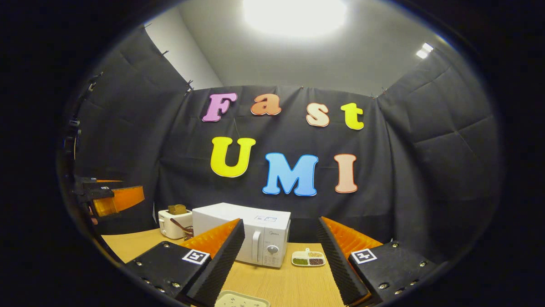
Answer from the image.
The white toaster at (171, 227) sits 49 centimetres from the camera.
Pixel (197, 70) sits 196 centimetres from the camera.
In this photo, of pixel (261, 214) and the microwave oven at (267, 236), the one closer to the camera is the microwave oven at (267, 236).
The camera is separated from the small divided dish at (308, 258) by 47 centimetres.
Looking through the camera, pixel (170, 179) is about 92 centimetres away.
